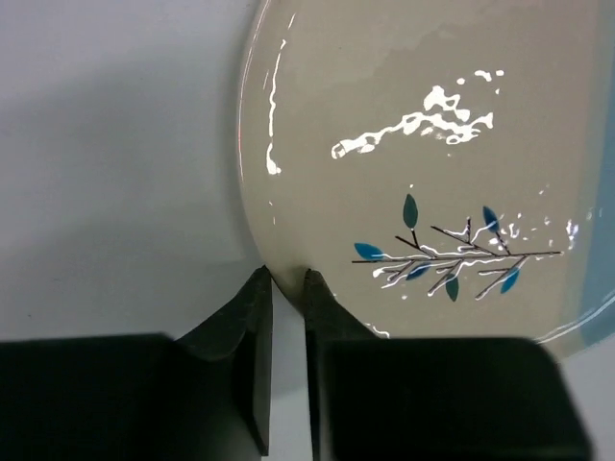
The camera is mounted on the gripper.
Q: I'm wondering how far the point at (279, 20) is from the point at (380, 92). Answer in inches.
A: Roughly 1.6 inches.
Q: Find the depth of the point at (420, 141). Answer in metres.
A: Roughly 0.140 metres.
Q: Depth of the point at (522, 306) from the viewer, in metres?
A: Roughly 0.165 metres.
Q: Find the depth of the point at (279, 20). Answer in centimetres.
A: Roughly 12.3 centimetres.
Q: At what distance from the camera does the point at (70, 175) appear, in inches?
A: Roughly 5.2 inches.
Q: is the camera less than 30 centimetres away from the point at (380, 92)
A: Yep.
